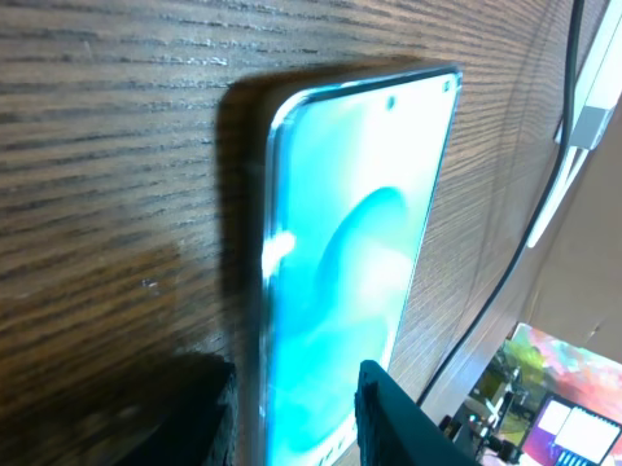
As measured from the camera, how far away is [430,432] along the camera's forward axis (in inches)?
2.46

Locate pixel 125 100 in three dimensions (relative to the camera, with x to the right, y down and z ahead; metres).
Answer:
(-0.024, -0.017, 0.054)

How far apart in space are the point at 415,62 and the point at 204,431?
0.090m

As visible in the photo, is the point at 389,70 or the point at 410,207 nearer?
the point at 389,70

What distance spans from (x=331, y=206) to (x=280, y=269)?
0.053 feet

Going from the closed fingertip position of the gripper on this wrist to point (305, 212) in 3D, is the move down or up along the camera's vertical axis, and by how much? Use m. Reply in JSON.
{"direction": "up", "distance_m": 0.038}

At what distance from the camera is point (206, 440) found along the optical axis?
0.068 meters

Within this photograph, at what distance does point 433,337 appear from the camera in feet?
0.847

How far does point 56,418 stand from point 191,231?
3.6 centimetres

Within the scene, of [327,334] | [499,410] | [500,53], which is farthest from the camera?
[499,410]

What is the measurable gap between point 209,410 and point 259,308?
0.069 ft

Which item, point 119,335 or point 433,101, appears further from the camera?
point 433,101

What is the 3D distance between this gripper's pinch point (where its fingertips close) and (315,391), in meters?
0.022

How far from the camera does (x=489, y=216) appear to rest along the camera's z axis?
24.7cm

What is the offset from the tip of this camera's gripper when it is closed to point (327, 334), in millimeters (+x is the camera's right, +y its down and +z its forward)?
(8, -8, 11)

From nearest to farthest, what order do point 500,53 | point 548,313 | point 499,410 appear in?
point 500,53 → point 548,313 → point 499,410

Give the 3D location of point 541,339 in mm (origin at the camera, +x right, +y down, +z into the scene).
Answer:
(1173, 546, 2166)

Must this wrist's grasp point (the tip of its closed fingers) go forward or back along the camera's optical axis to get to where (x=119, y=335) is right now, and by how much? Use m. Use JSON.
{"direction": "back", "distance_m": 0.027}

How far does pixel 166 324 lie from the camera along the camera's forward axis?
75 mm

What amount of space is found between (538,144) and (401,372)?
17.7cm

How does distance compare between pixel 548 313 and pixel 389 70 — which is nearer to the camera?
pixel 389 70

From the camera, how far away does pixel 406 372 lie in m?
0.237

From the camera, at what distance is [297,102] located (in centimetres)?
6.7

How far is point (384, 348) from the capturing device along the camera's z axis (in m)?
0.147

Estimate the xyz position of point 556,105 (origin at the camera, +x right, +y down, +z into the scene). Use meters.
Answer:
(0.162, -0.085, 0.281)

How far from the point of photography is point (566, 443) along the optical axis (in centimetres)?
205.6
